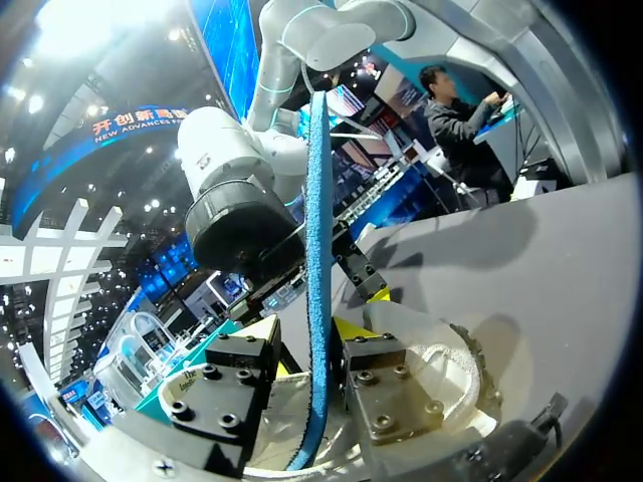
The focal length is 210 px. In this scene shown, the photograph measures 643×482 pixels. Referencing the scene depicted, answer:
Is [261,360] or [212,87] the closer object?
[261,360]

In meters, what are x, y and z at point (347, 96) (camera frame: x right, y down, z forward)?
(0.442, -1.920, 2.358)

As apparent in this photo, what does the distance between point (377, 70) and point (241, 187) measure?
577.0cm

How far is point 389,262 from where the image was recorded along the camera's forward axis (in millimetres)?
472

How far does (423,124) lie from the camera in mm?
3864

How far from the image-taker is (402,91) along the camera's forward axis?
371.6 cm

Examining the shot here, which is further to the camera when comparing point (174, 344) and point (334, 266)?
point (174, 344)

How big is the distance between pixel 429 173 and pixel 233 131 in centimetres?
255.4

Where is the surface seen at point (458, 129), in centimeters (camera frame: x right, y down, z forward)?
(80.0, -61.6, 85.5)

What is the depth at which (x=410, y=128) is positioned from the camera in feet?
13.91

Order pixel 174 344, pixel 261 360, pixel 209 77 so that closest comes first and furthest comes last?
pixel 261 360 < pixel 209 77 < pixel 174 344

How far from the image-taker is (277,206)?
157 millimetres

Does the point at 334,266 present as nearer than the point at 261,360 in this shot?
No

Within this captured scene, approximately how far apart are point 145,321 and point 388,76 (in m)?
8.56

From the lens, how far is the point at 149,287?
16.944 feet

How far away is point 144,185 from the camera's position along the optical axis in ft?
12.92

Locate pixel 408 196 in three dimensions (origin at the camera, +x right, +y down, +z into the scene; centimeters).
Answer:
(111.7, -52.2, 231.4)

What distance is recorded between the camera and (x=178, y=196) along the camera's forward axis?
5.33 meters

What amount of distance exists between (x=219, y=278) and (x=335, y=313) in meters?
6.63

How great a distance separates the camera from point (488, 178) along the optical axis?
899 mm

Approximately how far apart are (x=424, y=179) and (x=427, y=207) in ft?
1.16

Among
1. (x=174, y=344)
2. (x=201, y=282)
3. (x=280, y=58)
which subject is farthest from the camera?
(x=201, y=282)

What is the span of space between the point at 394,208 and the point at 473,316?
233.9cm
